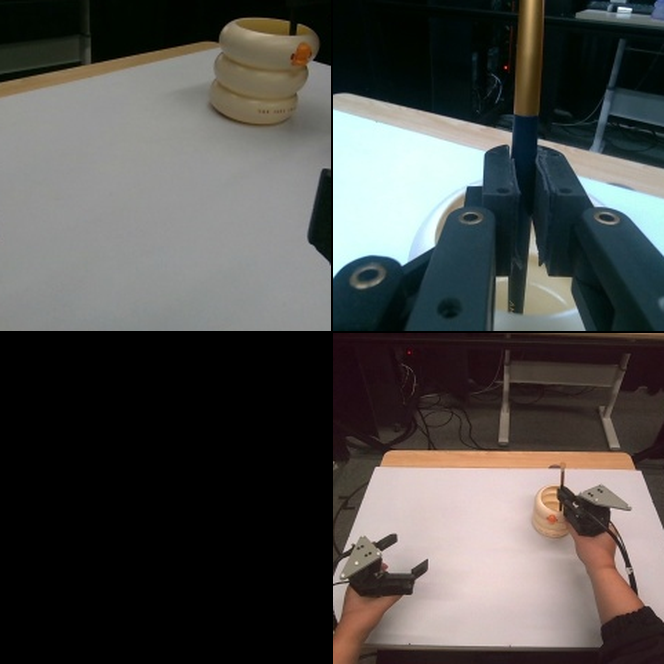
the holder at pixel (263, 72) camera range:
35.1 centimetres
the surface at (45, 40) depth (from camera):
162.5 centimetres
extra depth of the surface at (177, 245) over the surface at (48, 297):
4.8 centimetres
the surface at (196, 126) depth (from camera):
37.6 centimetres
d(the surface at (285, 57), the holder at pixel (263, 72)):
2.5 centimetres
3D dist the surface at (48, 297) to the surface at (196, 126):
25.1 centimetres
the surface at (285, 57) distance from viewpoint:
33.6 centimetres
